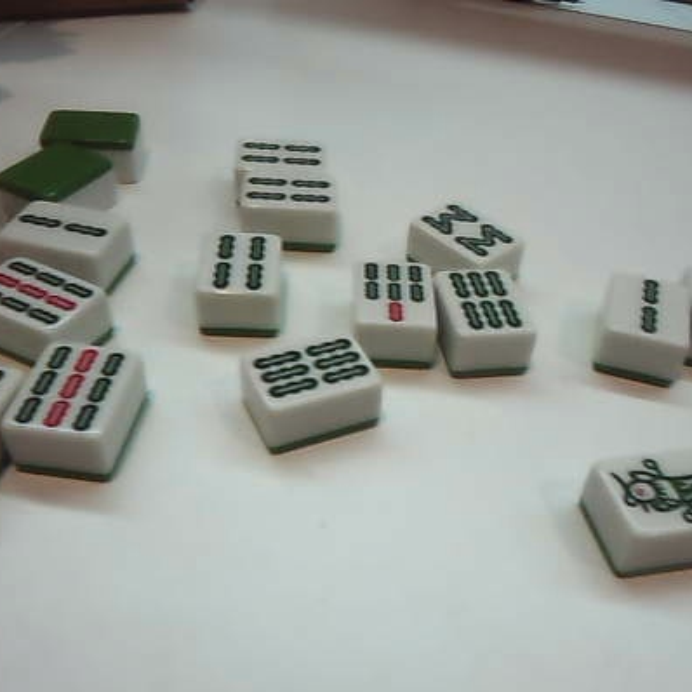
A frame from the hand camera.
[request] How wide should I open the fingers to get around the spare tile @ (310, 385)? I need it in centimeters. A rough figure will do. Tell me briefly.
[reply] Close to 5 centimetres.
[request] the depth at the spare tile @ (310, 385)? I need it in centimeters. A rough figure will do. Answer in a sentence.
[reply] I'd say 27 centimetres.
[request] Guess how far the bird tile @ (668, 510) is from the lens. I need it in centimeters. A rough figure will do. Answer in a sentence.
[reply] It's roughly 25 centimetres from the lens.
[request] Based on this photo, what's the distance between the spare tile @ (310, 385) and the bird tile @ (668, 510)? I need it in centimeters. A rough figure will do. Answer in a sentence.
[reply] I'd say 12 centimetres.
